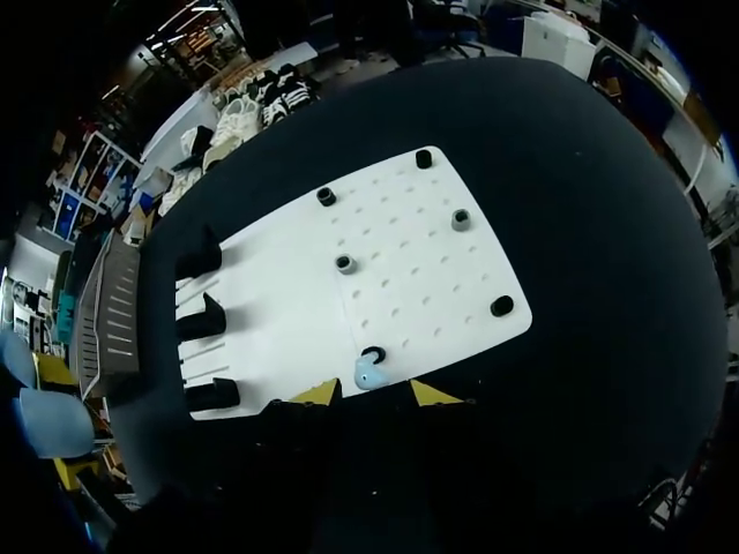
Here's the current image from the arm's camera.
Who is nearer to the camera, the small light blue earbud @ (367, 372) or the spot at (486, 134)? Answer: small light blue earbud @ (367, 372)
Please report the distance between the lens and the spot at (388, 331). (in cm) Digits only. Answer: 14.5
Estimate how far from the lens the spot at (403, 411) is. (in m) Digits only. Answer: 0.138
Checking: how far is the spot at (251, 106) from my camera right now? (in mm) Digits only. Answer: 618
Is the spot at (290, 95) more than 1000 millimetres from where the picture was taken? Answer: No.
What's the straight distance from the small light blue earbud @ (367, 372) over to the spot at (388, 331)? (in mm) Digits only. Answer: 41
